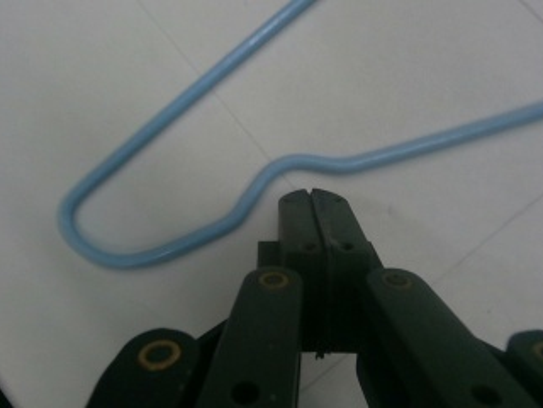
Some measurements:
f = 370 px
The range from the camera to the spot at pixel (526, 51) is 112 mm.
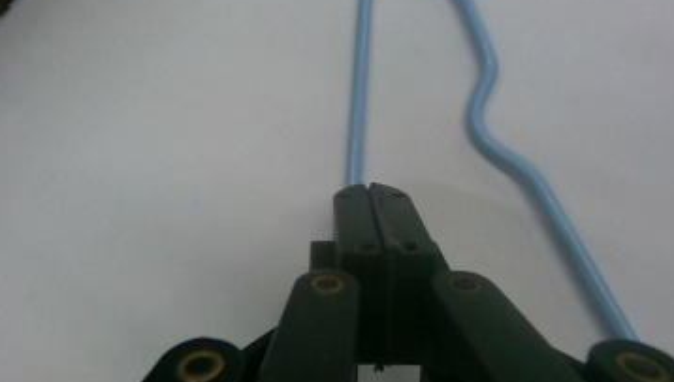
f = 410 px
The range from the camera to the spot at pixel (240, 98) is 135 mm.
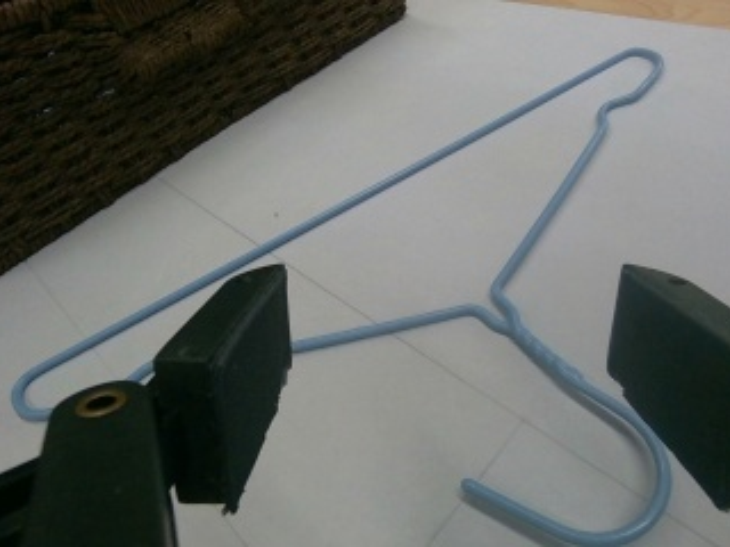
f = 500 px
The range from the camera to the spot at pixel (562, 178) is 246 mm.
